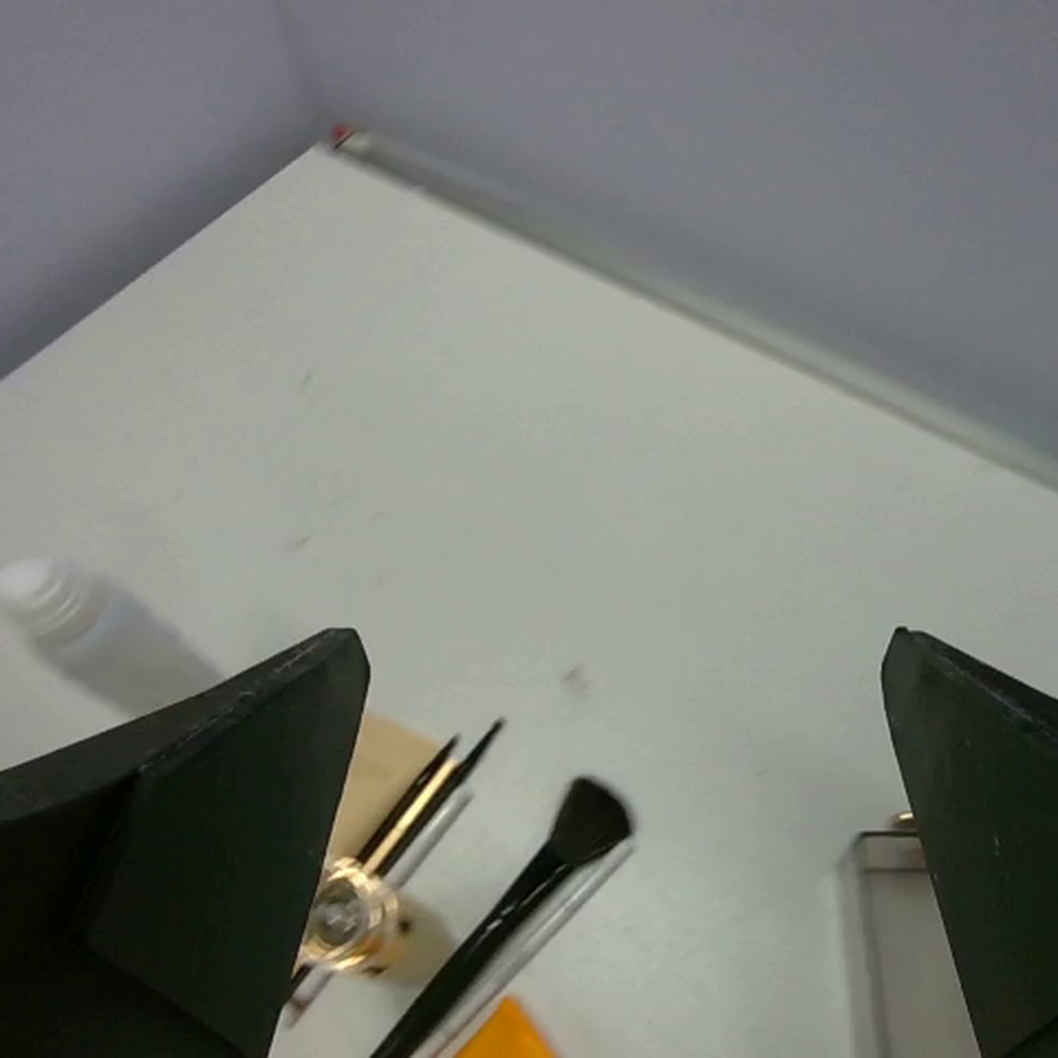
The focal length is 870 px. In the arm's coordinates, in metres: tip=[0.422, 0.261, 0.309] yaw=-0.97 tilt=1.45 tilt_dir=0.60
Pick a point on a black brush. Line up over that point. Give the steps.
Black brush: at (594, 821)
Where the gripper would land: (658, 942)
Offset right in the image ≈ -0.030 m
Offset up in the image ≈ 0.055 m
Image right, in the arm's axes = (cos(yaw), sin(yaw)) = (cos(-0.97), sin(-0.97)) = (0.565, -0.825)
Image up, in the arm's axes = (-sin(yaw), cos(yaw)) = (0.825, 0.565)
Move = offset right × image right + offset up × image up = -0.030 × (0.565, -0.825) + 0.055 × (0.825, 0.565) = (0.028, 0.056) m
Target = tip + move = (0.422, 0.261) + (0.028, 0.056) = (0.450, 0.317) m
Length of the move = √(0.028² + 0.056²) = 0.063 m
Lined up before the move (within 0.02 m)? 0.063 ≥ 0.02, so no
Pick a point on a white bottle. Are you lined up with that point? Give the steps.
White bottle: at (80, 618)
Where the gripper would land: (658, 942)
Offset right in the image ≈ -0.242 m
Offset up in the image ≈ 0.107 m
Image right, in the arm's axes = (cos(yaw), sin(yaw)) = (cos(-0.97), sin(-0.97)) = (0.565, -0.825)
Image up, in the arm's axes = (-sin(yaw), cos(yaw)) = (0.825, 0.565)
Move = offset right × image right + offset up × image up = -0.242 × (0.565, -0.825) + 0.107 × (0.825, 0.565) = (-0.048, 0.260) m
Target = tip + move = (0.422, 0.261) + (-0.048, 0.260) = (0.374, 0.521) m
Length of the move = √((-0.048)² + 0.260²) = 0.264 m
Lined up (within 0.02 m)? 0.264 ≥ 0.02, so no
